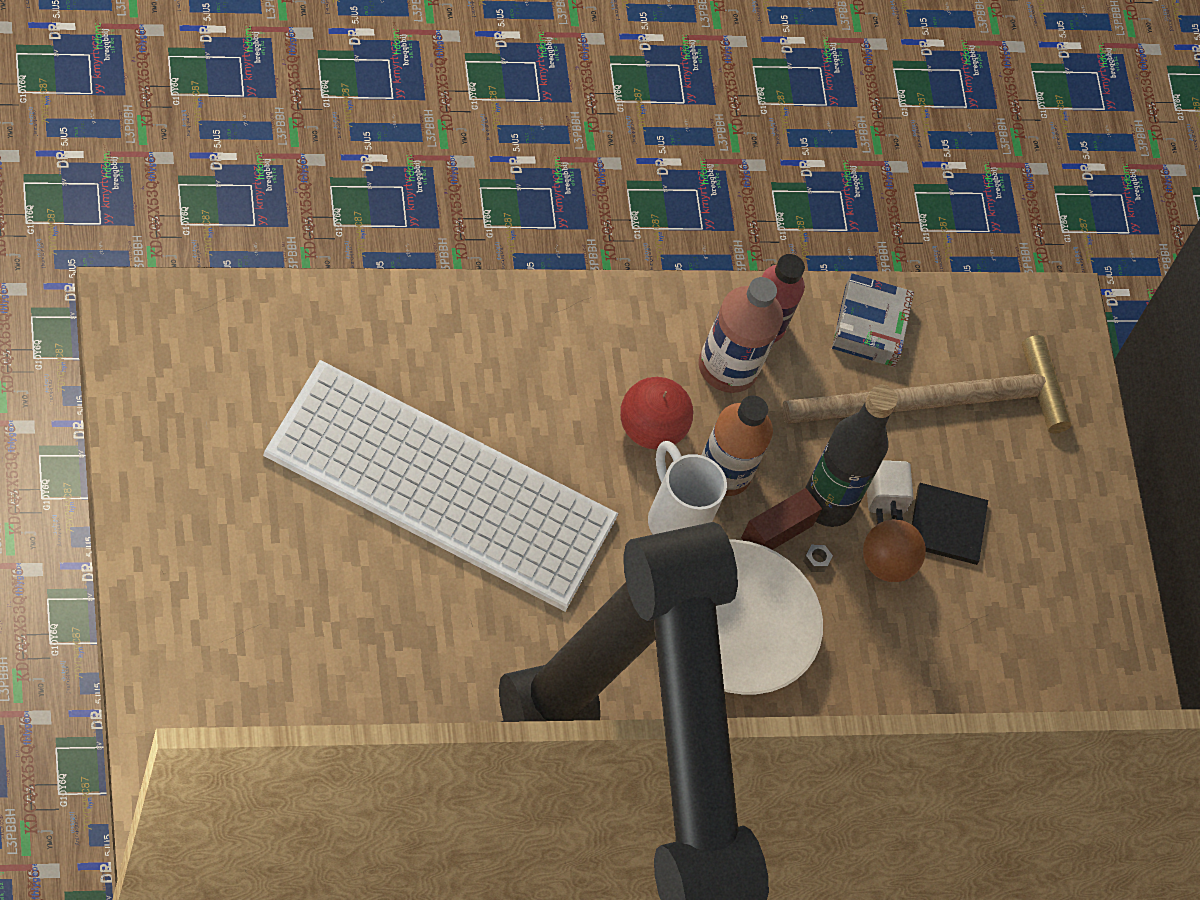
camera depth of the tile at column 950, row 522 - 458 cm
the point at column 898, row 260 to the mug at column 685, row 491 depth separation - 102 cm
the point at column 769, row 525 distance to camera - 450 cm
depth reading for the bottle at column 740, row 441 - 446 cm
lens-to-hammer at column 956, row 393 distance - 465 cm
depth excess of the point at column 1073, row 103 over the point at column 896, row 330 - 106 cm
farther from lens, the point at column 983, row 223 or the point at column 868, row 475 - The point at column 983, row 223
camera depth of the point at column 400, row 563 - 443 cm
